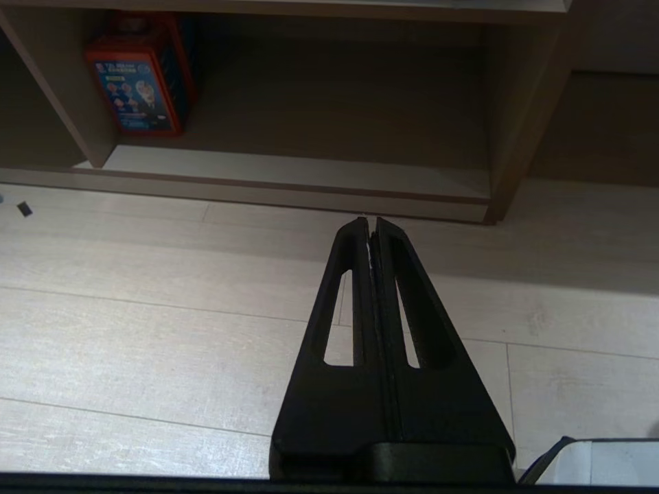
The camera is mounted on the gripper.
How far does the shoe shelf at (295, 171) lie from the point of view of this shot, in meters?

0.889 meters

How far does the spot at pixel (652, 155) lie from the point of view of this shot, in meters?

0.969 meters

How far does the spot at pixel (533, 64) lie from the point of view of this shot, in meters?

0.658 meters

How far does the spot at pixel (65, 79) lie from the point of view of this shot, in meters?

0.786 meters

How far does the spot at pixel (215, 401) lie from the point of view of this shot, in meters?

0.711 meters

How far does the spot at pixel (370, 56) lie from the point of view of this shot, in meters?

1.078 meters

